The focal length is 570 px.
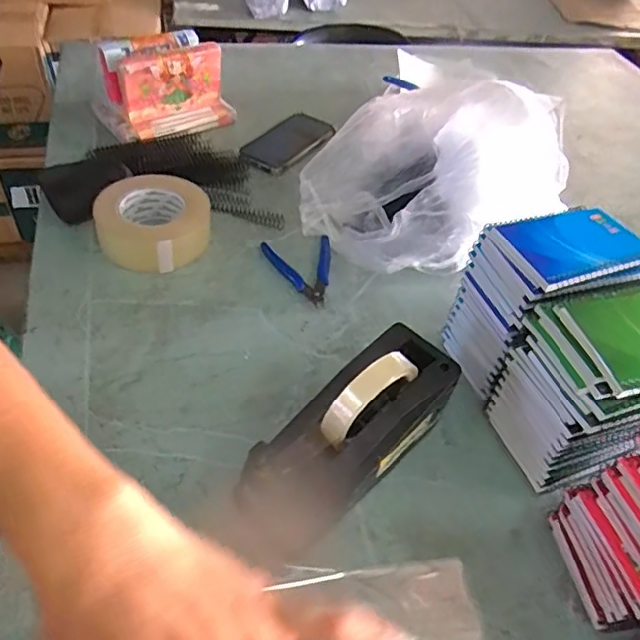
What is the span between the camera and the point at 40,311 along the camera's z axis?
62.1 centimetres

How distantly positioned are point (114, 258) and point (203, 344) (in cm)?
17.1

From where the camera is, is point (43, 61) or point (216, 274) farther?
point (43, 61)

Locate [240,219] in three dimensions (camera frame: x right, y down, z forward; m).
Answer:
(-0.106, -0.134, 0.755)

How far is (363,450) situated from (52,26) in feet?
5.783

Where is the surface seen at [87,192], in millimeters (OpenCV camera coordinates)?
(-296, -163, 728)

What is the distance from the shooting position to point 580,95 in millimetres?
1241

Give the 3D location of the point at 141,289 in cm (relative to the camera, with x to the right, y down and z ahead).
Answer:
(-20.5, -3.5, 65.7)

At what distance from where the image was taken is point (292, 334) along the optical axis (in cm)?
62.6

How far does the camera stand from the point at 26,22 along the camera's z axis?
5.317ft

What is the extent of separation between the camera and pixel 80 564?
0.661 ft

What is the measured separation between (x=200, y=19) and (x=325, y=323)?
138.9 cm

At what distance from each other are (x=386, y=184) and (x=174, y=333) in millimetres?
339

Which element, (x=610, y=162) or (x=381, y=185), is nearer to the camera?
(x=381, y=185)

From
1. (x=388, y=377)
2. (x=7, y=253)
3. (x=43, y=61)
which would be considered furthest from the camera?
(x=7, y=253)

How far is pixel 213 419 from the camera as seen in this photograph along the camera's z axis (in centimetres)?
54.5

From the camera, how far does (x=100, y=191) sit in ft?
2.338

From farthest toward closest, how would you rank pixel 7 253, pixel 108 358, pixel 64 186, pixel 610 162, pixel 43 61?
pixel 7 253 → pixel 43 61 → pixel 610 162 → pixel 64 186 → pixel 108 358

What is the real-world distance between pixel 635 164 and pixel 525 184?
50.7 cm

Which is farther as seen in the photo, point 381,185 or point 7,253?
point 7,253

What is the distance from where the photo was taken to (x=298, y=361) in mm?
606

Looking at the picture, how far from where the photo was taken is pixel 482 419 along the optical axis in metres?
0.578

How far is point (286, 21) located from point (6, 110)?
33.49 inches
